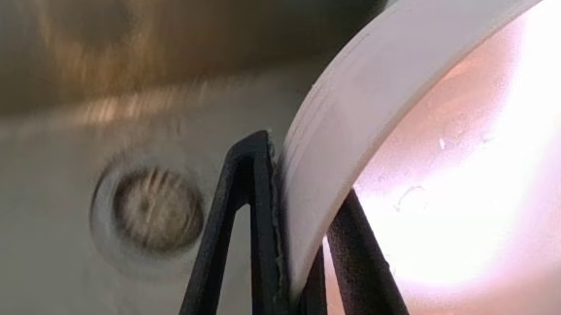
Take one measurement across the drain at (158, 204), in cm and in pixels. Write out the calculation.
Actual size ≈ 8.2 cm
Edges: (158, 168), (158, 254)
Size in the image = 254 − 168 = 86 px
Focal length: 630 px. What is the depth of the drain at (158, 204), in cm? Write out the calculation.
Depth = focal length × actual size ÷ size in the image = 630 × 8.2 ÷ 86 = 60.1 cm
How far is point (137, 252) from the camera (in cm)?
55.8
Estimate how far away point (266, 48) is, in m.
0.603
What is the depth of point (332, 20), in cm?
59.4
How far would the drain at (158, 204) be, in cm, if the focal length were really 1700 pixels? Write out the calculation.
Depth = focal length × actual size ÷ size in the image = 1700 × 8.2 ÷ 86 = 162.1 cm
